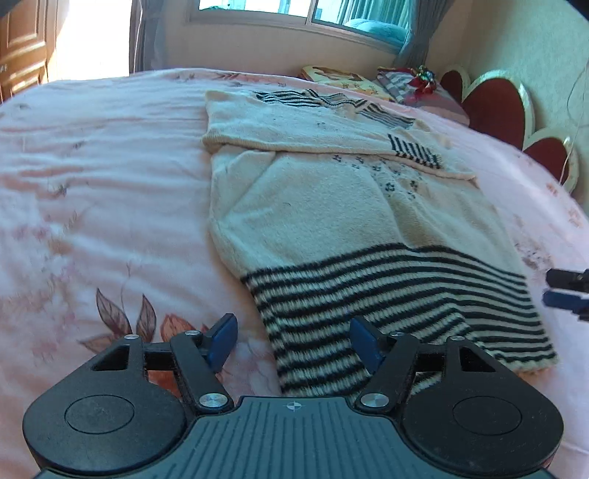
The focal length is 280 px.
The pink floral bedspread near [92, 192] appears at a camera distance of 205 mm.
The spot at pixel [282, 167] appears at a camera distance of 268 mm.
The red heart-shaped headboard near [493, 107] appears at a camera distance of 1229 mm.
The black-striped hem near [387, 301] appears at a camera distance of 184 mm.
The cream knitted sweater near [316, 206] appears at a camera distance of 246 mm.
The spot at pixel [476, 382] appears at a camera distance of 61 mm.
